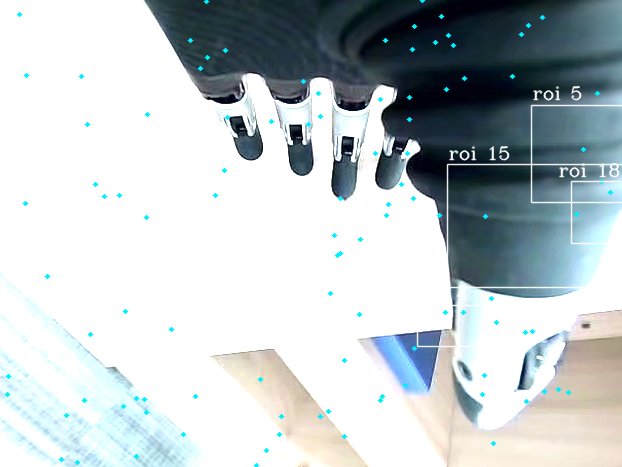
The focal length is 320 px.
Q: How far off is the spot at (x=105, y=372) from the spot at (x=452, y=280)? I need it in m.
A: 0.711 m
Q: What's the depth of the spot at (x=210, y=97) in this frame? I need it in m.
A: 0.131 m
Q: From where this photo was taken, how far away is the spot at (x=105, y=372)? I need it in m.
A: 0.594 m
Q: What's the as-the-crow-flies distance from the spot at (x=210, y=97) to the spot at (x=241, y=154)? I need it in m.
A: 0.047 m
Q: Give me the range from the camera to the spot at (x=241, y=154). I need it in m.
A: 0.177 m
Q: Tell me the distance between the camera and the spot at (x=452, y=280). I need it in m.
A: 0.065 m
